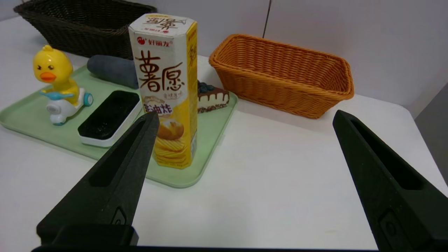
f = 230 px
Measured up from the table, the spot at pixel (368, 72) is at 61 millimetres.
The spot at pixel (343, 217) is 0 millimetres above the table.
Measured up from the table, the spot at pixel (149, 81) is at 159 millimetres.
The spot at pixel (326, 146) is 0 millimetres above the table.
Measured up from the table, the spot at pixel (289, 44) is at 89 millimetres.
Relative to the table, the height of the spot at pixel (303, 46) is 89 millimetres.
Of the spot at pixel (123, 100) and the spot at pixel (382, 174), the spot at pixel (382, 174) is higher.
